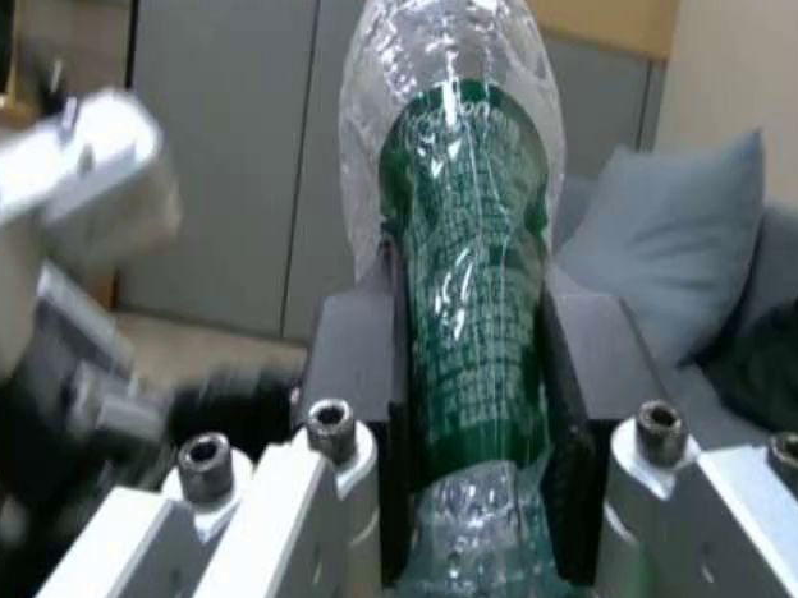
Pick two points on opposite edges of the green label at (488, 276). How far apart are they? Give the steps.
Real size ≈ 2.4 cm
Edges: (408, 281), (542, 273)
Size in pixels = sqrt((542 - 408)^2 + (281 - 273)^2) = 134 px
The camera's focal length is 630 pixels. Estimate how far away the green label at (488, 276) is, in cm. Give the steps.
Distance from the camera = focal length * real size / size in pixels = 630 * 2.4 / 134 = 11.3 cm
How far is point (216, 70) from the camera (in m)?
1.782
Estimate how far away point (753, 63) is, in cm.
152.2
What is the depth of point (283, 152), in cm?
185.1
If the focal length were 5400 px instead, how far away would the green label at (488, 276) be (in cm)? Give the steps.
Distance from the camera = focal length * real size / size in pixels = 5400 * 2.4 / 134 = 96.7 cm
